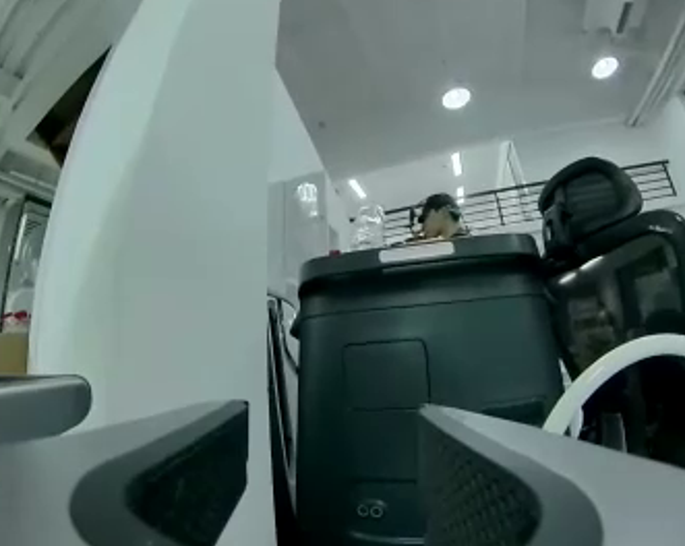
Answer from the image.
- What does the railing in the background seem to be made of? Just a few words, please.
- Dark metal bars
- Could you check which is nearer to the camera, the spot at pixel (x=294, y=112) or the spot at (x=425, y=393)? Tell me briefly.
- The spot at (x=425, y=393).
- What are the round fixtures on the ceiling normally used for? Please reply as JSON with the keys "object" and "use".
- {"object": "ceiling lights", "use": "lighting up the room"}
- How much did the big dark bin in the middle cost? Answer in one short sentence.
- I can't tell its price from the photo.
